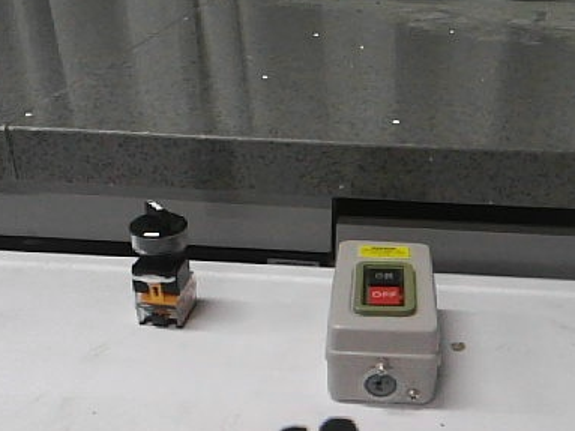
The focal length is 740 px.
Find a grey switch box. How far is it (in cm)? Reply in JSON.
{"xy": [383, 356], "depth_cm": 37.6}
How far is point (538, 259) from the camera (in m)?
0.515
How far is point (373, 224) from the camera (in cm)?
51.7
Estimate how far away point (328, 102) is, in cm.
56.3
